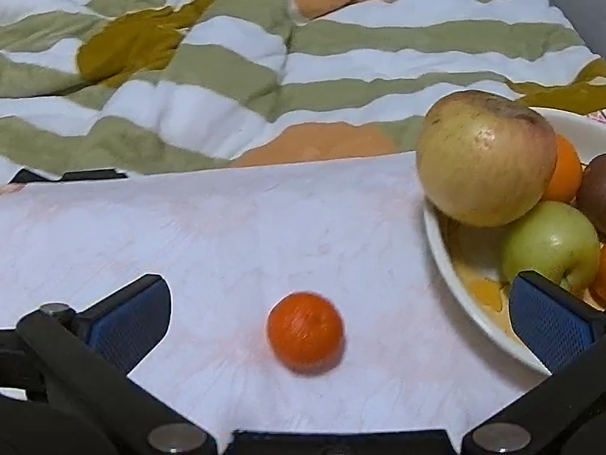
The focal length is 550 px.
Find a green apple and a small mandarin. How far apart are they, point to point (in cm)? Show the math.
Green apple: pixel (550, 245), depth ≈ 26.0 cm
Small mandarin: pixel (305, 331), depth ≈ 24.0 cm
Gap across the image ≈ 12.6 cm
Depth gap = 26.0 − 24.0 = 2.0 cm
Straight-line distance = √(gap across the image² + depth gap²) = √(12.6² + 2.0²) = 12.8 cm
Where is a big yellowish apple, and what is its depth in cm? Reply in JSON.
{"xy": [486, 167], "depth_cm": 25.0}
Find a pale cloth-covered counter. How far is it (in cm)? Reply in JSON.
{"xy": [209, 231], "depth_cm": 30.4}
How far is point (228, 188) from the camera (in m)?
0.338
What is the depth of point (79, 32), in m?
0.697
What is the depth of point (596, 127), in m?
0.359
